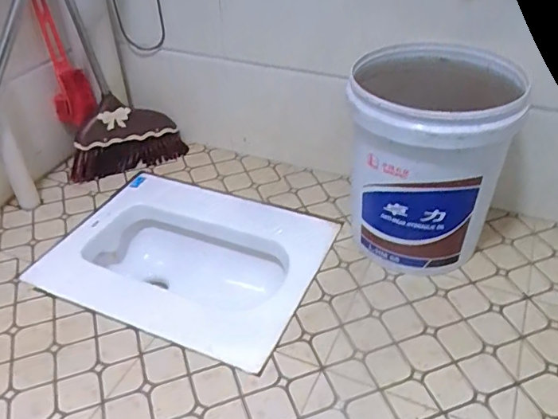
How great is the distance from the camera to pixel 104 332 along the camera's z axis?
97.5 centimetres

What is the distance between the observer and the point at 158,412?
0.826 m

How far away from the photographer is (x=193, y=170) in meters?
1.403

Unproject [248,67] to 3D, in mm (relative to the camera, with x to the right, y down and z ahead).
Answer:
(-87, -411, 1468)

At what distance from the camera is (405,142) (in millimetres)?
833

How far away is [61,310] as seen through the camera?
1036 mm

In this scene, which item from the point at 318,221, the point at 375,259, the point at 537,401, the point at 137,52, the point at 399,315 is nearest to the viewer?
the point at 537,401

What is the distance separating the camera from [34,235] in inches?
49.88

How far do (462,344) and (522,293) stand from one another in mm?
192

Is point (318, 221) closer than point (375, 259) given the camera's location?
No

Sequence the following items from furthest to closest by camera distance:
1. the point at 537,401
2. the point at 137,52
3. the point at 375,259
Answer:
the point at 137,52 > the point at 375,259 > the point at 537,401

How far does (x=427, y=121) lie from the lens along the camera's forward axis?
2.688ft

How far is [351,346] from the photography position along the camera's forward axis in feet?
2.986

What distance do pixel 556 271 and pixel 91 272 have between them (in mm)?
998

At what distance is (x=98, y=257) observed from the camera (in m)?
1.281

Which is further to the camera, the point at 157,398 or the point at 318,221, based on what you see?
the point at 318,221

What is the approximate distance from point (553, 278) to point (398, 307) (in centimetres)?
33.1

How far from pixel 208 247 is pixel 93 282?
28.8cm

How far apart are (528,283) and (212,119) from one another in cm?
114.6

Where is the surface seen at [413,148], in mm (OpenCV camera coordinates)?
(222, -100, 837)

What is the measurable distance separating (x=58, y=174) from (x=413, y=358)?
3.523 ft

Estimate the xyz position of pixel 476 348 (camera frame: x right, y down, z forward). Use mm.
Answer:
(345, 243, 887)
